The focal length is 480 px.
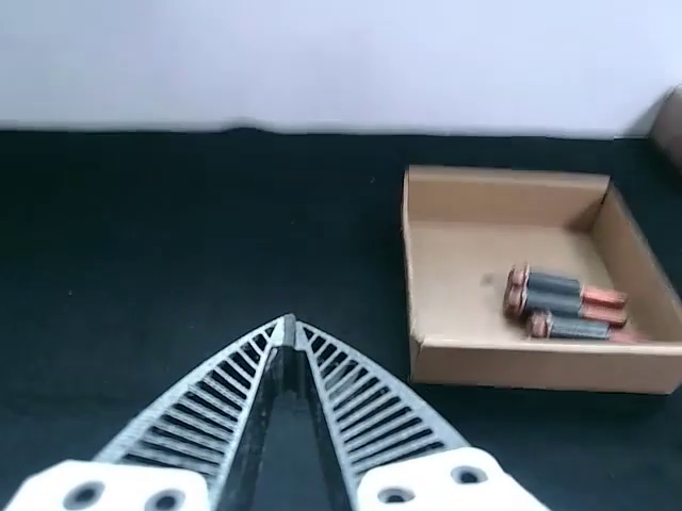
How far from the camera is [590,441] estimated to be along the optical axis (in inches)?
10.80

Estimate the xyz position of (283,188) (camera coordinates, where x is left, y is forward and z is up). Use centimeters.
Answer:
(4.2, 43.3, 5.4)

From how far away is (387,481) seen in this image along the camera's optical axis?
0.076m

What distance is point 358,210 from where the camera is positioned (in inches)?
16.40

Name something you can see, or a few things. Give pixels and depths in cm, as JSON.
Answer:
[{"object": "box", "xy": [512, 352], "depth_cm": 27.8}]

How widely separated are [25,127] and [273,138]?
0.811 feet

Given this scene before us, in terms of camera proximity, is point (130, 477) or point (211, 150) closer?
point (130, 477)

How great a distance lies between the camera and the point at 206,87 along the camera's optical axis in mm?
473

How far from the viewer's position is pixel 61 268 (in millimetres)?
350

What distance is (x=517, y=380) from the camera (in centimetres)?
29.4

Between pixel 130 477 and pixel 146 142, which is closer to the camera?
pixel 130 477

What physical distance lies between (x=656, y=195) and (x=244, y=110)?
0.404 meters

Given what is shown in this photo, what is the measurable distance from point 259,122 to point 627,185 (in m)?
0.365

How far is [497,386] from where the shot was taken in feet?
0.977

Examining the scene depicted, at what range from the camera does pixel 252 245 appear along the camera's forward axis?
377 mm

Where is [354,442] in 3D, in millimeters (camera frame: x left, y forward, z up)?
(-4, 88, -35)

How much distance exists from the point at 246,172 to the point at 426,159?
178 millimetres

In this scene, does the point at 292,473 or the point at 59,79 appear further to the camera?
the point at 59,79
